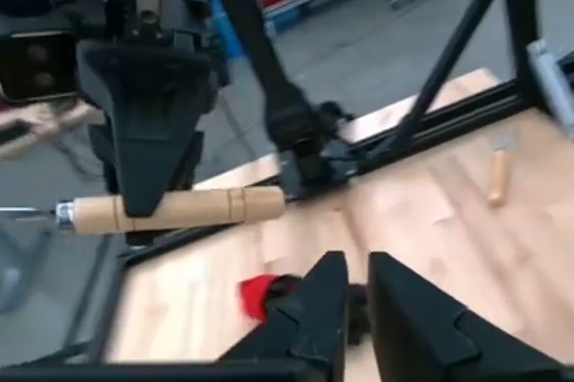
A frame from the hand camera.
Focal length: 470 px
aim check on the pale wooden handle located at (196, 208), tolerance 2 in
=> no
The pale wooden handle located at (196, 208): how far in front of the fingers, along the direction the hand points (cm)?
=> 9.0 cm from the fingertips.
